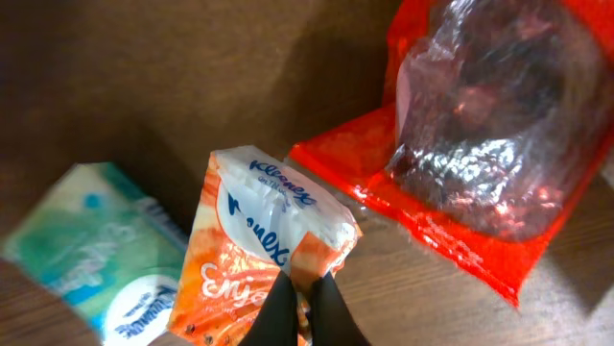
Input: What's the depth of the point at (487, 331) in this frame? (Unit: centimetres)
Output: Measured from the camera, the point at (487, 331) is 15.1 cm away.
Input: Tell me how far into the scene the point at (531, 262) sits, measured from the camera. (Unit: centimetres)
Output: In camera coordinates, the point at (531, 262) has a depth of 11.5 cm.
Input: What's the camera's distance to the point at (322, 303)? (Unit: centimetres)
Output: In this image, the depth of the point at (322, 303) is roughly 7.3 cm.
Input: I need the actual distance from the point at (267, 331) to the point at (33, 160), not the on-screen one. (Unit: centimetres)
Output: The point at (267, 331) and the point at (33, 160) are 16.4 cm apart.
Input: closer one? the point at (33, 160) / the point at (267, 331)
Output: Weighing the point at (33, 160) against the point at (267, 331) for camera distance, the nearer is the point at (267, 331).
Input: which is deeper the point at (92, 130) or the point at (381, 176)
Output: Of the pair the point at (92, 130) and the point at (381, 176), the one farther out is the point at (92, 130).
